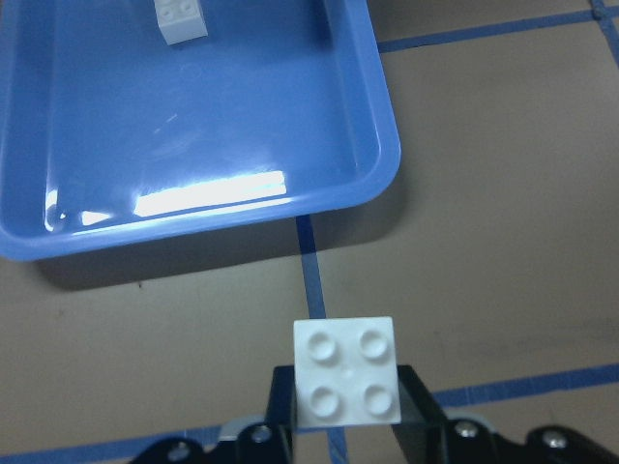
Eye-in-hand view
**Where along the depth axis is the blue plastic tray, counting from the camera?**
32 cm

